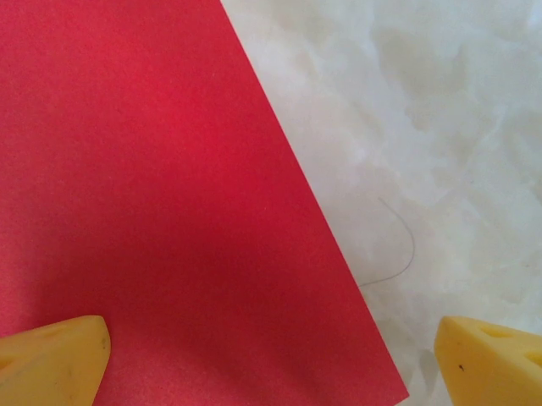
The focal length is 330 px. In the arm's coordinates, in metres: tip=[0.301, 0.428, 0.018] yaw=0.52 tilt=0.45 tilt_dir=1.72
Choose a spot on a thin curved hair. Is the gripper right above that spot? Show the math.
Thin curved hair: at (413, 246)
Where the gripper would land: (267, 319)
Gap right in the image ≈ 0.049 m
Gap up in the image ≈ 0.021 m
Image right, in the arm's axes = (cos(yaw), sin(yaw)) = (cos(0.52), sin(0.52)) = (0.868, 0.497)
Image up, in the arm's axes = (-sin(yaw), cos(yaw)) = (-0.497, 0.868)
Move = gap right × image right + gap up × image up = 0.049 × (0.868, 0.497) + 0.021 × (-0.497, 0.868) = (0.032, 0.043) m
Goal = tip + move = (0.301, 0.428) + (0.032, 0.043) = (0.333, 0.471) m
Length of the move = √(0.032² + 0.043²) = 0.054 m
Lined up (within 0.02 m)? 0.054 ≥ 0.02, so no
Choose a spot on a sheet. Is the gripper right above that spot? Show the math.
Sheet: at (152, 212)
Where the gripper would land: (267, 319)
Gap right in the image ≈ -0.033 m
Gap up in the image ≈ 0.034 m
Image right, in the arm's axes = (cos(yaw), sin(yaw)) = (cos(0.52), sin(0.52)) = (0.868, 0.497)
Image up, in the arm's axes = (-sin(yaw), cos(yaw)) = (-0.497, 0.868)
Move = gap right × image right + gap up × image up = -0.033 × (0.868, 0.497) + 0.034 × (-0.497, 0.868) = (-0.046, 0.013) m
Goal = tip + move = (0.301, 0.428) + (-0.046, 0.013) = (0.255, 0.441) m
Length of the move = √((-0.046)² + 0.013²) = 0.048 m
Lined up (within 0.02 m)? 0.048 ≥ 0.02, so no
